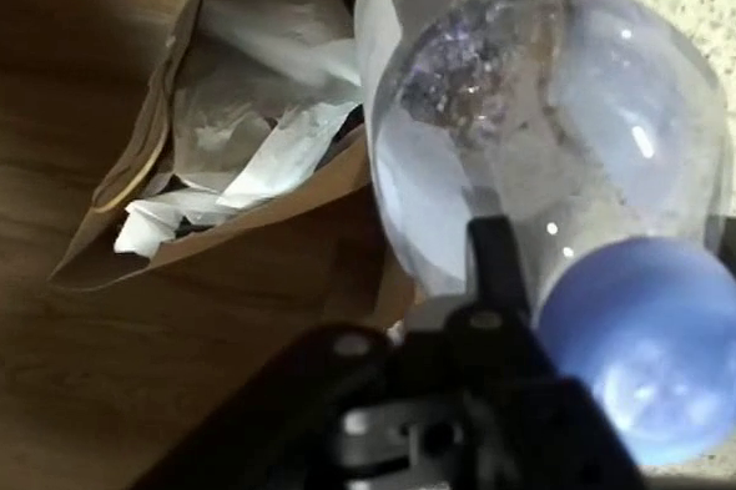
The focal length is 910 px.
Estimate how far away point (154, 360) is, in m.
1.08
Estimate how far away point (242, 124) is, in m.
0.70
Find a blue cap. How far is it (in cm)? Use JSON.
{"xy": [651, 331], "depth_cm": 13.5}
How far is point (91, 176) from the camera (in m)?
1.08
